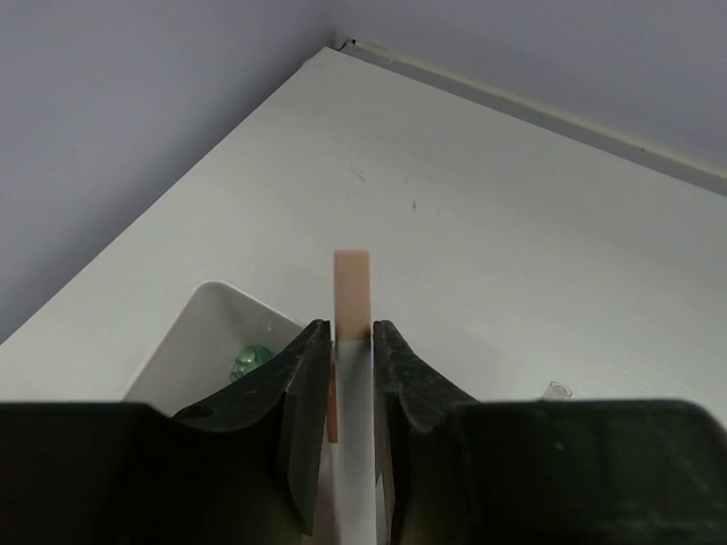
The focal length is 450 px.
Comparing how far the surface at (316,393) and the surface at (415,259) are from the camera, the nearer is the surface at (316,393).
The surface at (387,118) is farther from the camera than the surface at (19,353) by 4.0 inches.
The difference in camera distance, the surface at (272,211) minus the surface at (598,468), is 12.4 inches.
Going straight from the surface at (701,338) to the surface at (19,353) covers 17.6 inches.
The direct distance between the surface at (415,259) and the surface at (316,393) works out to 8.2 inches.
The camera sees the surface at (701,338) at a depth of 11.2 inches.
